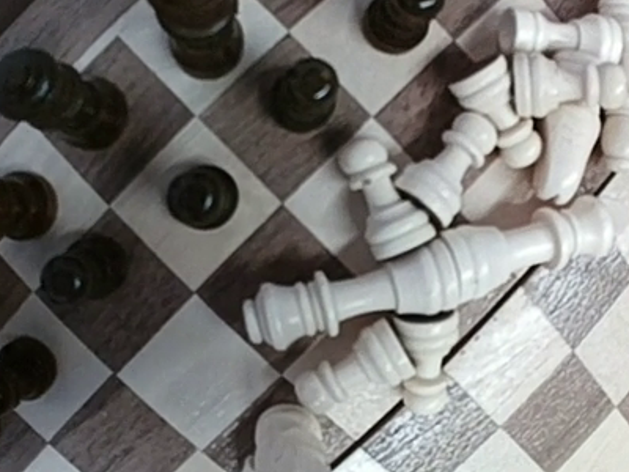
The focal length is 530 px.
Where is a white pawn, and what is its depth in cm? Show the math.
Location: (400, 227)
Edges: (353, 141), (408, 251)
Apparent span = sqrt((408 - 353)^2 + (251 - 141)^2) = 123 px
Real span: about 2.7 cm
Depth = focal length * real span / apparent span = 530 * 2.7 / 123 = 11.6 cm
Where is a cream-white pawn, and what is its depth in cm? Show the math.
Location: (378, 361)
Edges: (301, 403), (401, 344)
Apparent span = sqrt((401 - 301)^2 + (403 - 344)^2) = 116 px
Real span: about 2.7 cm
Depth = focal length * real span / apparent span = 530 * 2.7 / 116 = 12.3 cm
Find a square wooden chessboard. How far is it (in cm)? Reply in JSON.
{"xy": [615, 376], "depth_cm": 14.4}
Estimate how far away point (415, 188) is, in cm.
11.6
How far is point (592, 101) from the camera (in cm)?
11.0
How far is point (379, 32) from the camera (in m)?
0.118
